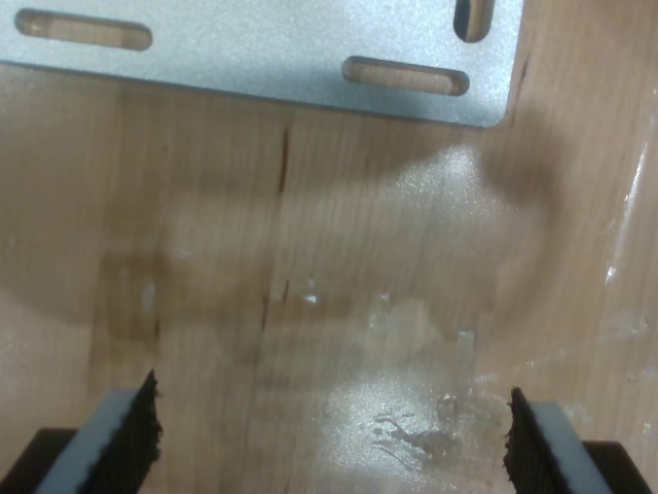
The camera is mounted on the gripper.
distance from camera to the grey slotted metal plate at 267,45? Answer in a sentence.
It's about 0.149 m away.
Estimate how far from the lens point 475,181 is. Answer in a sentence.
I'd say 0.162 m.
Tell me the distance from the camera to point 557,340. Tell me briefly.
0.172 m.
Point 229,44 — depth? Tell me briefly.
About 0.149 m.
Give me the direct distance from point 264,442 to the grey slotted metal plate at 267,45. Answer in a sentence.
My estimate is 0.103 m.
